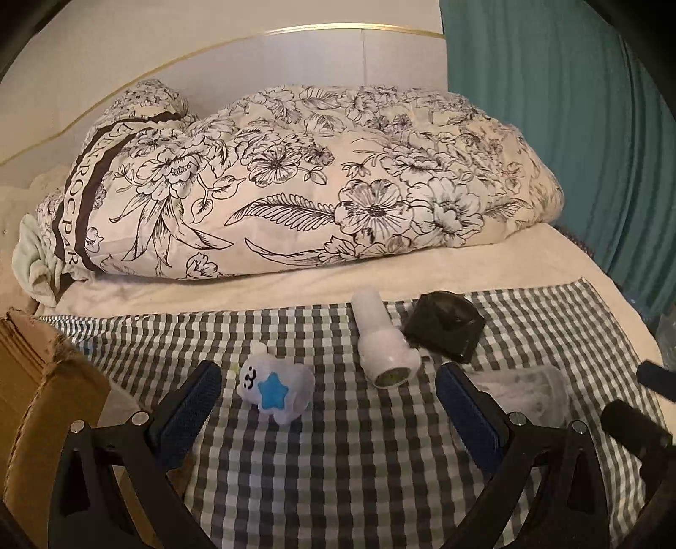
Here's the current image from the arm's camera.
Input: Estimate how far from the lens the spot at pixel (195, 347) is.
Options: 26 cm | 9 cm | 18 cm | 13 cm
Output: 26 cm
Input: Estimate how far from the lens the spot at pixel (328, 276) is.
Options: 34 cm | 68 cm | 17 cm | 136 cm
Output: 34 cm
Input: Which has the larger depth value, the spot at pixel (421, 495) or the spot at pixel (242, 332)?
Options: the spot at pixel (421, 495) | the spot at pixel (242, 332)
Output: the spot at pixel (242, 332)
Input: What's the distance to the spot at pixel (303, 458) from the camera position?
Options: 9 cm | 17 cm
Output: 17 cm
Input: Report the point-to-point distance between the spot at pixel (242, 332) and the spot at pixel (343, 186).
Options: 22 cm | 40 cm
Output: 22 cm
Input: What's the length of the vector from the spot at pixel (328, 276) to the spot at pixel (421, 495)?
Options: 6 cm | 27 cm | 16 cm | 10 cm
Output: 27 cm
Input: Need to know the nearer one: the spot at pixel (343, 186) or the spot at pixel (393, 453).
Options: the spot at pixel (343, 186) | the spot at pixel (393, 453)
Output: the spot at pixel (393, 453)
